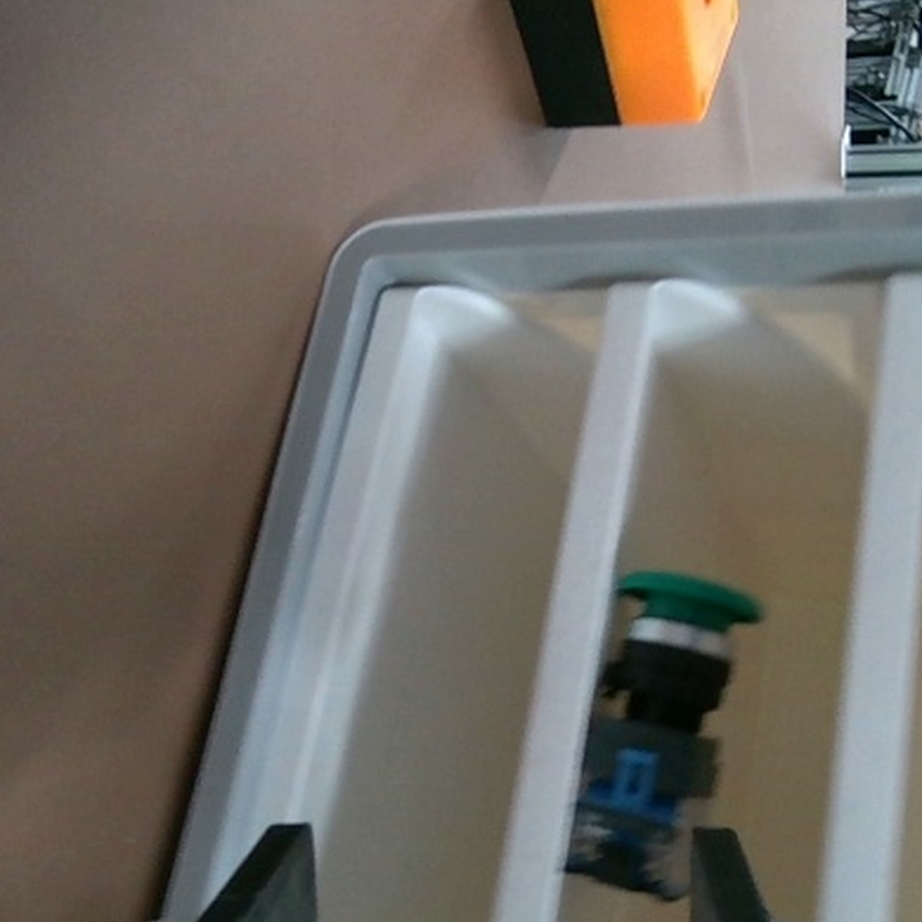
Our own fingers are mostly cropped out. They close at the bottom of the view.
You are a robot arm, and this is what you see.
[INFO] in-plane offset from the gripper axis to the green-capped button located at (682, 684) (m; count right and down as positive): 0.041, -0.023
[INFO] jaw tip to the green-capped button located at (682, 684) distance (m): 0.082
